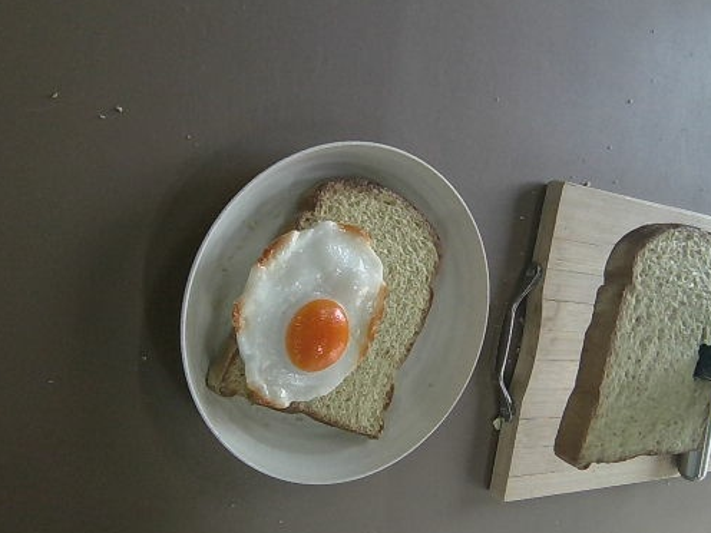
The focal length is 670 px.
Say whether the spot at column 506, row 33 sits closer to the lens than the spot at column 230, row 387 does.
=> no
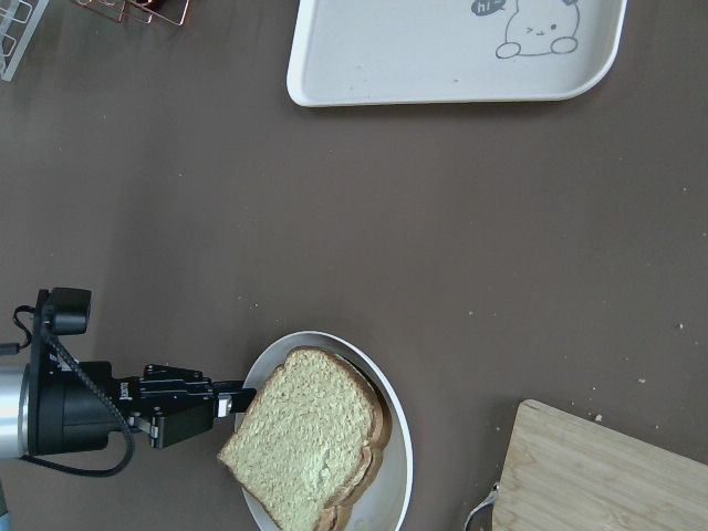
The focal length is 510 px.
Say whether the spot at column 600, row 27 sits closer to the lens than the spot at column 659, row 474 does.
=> no
